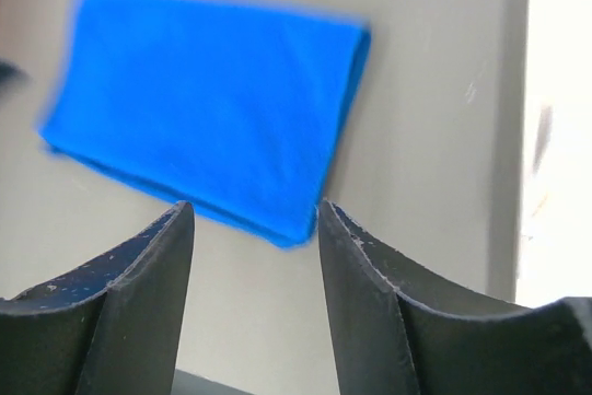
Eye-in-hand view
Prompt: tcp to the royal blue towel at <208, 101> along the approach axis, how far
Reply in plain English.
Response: Along the gripper's pointing direction, the royal blue towel at <208, 101> lies ahead of the fingertips by 20.2cm.

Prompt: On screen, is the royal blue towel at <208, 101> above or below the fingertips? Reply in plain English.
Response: The royal blue towel at <208, 101> appears above the fingertips in the picture.

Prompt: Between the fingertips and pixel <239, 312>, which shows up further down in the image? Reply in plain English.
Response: Pixel <239, 312> is further down in the image.

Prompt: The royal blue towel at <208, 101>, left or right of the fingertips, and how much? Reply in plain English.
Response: Centering the tool tip on the royal blue towel at <208, 101> calls for a sideways translation of 4.7cm left.

